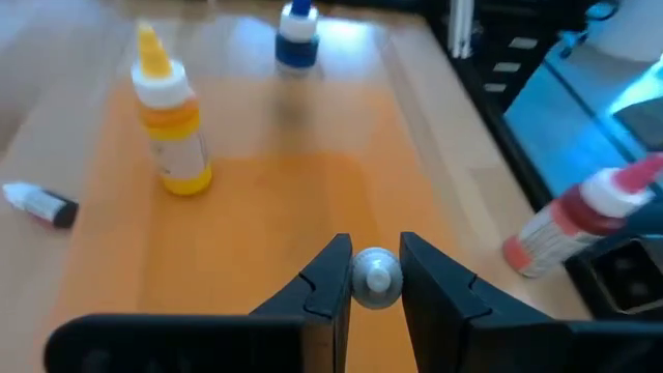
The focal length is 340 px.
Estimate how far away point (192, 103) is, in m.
0.197
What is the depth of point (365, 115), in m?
0.340
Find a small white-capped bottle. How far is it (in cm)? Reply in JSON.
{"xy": [374, 278], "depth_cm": 9.2}
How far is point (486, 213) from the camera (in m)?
0.290
